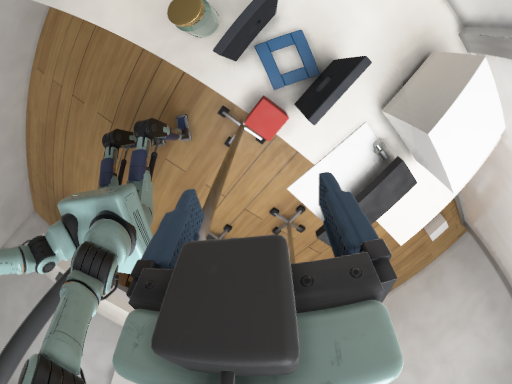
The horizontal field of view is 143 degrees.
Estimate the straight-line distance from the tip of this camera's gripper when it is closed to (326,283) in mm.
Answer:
103

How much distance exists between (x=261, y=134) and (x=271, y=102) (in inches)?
2.57

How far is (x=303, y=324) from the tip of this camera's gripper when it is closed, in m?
0.115

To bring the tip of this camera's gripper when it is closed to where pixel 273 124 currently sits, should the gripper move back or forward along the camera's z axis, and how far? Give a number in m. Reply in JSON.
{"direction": "forward", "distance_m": 0.199}

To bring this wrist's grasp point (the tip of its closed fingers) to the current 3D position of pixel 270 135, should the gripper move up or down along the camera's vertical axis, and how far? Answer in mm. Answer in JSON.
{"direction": "up", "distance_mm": 108}

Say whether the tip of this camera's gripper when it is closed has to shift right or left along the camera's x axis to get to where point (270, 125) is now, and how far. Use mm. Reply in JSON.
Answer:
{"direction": "right", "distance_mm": 25}

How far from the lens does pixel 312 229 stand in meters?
1.507

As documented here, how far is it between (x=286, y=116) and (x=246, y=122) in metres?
0.073

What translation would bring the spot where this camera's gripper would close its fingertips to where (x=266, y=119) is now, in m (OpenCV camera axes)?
(0.018, -0.134, 0.195)

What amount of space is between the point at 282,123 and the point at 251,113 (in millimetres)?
59

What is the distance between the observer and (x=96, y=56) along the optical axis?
0.830 m

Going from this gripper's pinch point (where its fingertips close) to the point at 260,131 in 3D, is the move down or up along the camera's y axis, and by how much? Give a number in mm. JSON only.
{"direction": "up", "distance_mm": 115}

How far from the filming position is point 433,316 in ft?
4.542

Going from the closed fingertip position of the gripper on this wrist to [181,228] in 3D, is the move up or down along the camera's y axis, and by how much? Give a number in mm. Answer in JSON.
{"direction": "down", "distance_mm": 19}

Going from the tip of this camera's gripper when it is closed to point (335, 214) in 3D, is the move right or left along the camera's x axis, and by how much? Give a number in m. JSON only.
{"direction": "right", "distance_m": 0.042}

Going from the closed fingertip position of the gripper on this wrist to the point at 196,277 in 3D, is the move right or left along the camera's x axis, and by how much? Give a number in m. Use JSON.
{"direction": "left", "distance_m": 0.016}

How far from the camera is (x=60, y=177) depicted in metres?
1.356

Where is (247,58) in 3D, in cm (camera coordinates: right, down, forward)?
(-1.7, -26.2, 34.2)

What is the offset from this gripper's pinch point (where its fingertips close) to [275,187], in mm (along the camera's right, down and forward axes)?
(125, -32, 1161)

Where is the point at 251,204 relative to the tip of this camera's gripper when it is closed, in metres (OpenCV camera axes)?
(-0.032, 0.083, 1.244)
